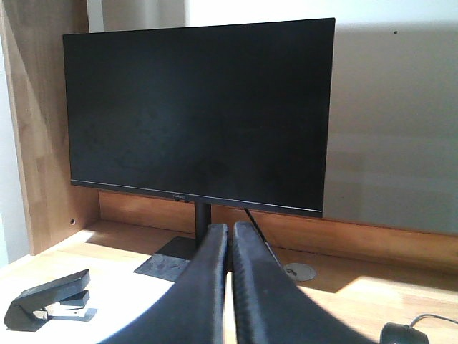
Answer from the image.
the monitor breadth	311 mm
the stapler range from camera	540 mm
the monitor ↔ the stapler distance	380 mm
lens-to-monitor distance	632 mm
